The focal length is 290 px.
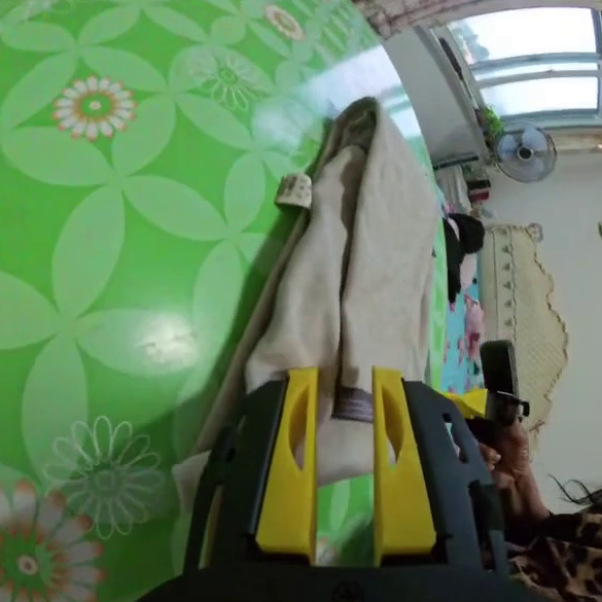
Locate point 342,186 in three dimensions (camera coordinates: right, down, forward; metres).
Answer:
(0.042, -0.127, 0.310)

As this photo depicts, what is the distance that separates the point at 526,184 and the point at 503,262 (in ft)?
3.803

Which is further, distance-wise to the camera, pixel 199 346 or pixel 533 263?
pixel 533 263

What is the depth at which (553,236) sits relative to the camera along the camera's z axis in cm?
258.9

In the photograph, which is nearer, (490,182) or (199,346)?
(199,346)

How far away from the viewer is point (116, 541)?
12.4 centimetres

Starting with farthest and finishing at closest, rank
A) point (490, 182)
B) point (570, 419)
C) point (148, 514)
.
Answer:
point (490, 182)
point (570, 419)
point (148, 514)

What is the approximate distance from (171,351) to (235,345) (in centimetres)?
5.4

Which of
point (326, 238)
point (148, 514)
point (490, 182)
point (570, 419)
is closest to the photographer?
point (148, 514)

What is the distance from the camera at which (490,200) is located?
3.160 m

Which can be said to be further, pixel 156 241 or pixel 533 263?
pixel 533 263

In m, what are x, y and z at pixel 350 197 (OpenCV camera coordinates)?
(0.051, -0.116, 0.312)

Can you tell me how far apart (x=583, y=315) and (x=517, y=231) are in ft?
4.112

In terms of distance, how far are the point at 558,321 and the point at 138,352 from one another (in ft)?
12.057

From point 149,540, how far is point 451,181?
11.948 feet

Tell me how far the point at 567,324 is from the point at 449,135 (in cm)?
244.7

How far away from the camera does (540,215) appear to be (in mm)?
2710

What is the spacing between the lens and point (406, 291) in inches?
14.98

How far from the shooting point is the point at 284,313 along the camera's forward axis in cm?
21.0

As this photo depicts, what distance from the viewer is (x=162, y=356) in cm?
18.4

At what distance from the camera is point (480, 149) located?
2718 millimetres

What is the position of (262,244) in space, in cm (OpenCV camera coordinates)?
(-3.5, -5.2, 26.5)

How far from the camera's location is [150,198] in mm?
193
